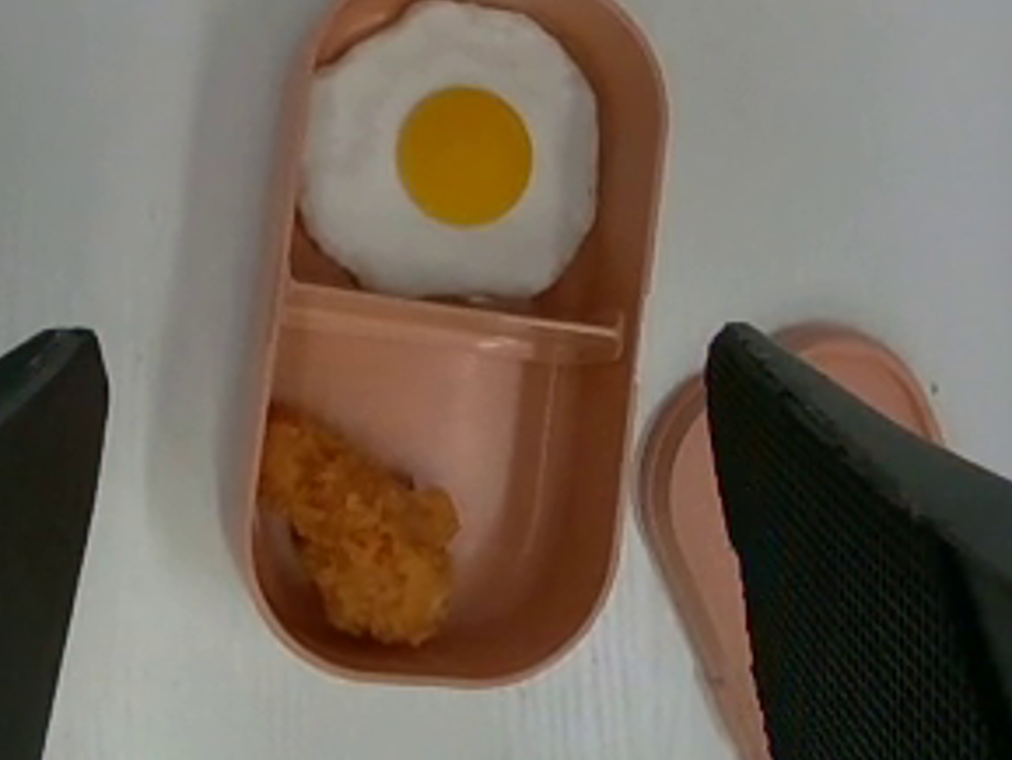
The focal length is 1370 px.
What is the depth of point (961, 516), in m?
0.091
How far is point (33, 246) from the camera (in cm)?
36.9
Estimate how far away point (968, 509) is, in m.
0.092
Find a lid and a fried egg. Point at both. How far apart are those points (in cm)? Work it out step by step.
Lid: pixel (684, 513), depth: about 40.6 cm
Fried egg: pixel (456, 127), depth: about 38.4 cm
Offset across the image: about 13.3 cm
Depth offset = 40.6 - 38.4 = 2.2 cm
Straight-line distance = sqrt(offset across the image^2 + depth offset^2) = sqrt(13.3^2 + 2.2^2) = 13.5 cm
